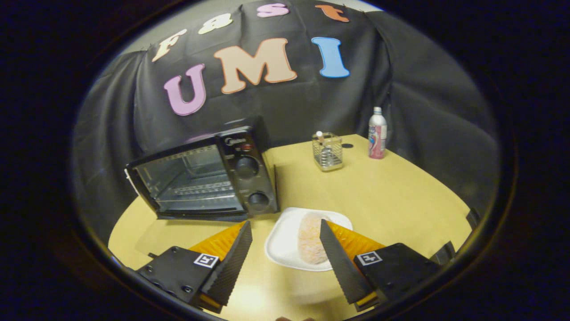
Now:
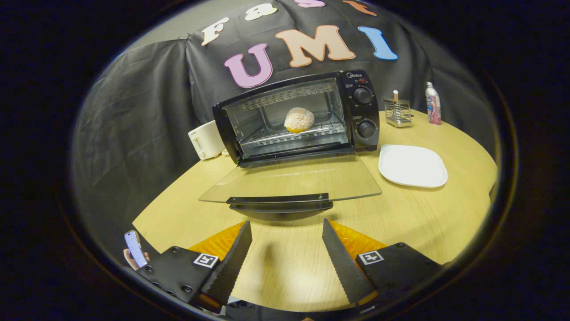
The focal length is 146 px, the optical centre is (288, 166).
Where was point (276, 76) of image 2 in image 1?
[208, 103]
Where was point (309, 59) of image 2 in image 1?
[242, 84]
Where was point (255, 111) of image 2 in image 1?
[172, 157]
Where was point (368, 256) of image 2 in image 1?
on the gripper
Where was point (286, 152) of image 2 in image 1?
[190, 213]
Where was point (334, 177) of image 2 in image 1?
hidden
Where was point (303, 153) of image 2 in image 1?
[203, 216]
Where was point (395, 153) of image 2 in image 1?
[296, 221]
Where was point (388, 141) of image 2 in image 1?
[300, 197]
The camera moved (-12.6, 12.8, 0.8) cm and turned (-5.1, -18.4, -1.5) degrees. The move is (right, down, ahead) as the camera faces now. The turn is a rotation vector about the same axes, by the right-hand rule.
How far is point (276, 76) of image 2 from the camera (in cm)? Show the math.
Same point in image 1: (208, 103)
Lens distortion: too large to triangulate
Estimated depth ~ 62.8 cm
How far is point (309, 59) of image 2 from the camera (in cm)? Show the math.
Same point in image 1: (242, 84)
Lens distortion: too large to triangulate
Estimated depth ~ 53.4 cm
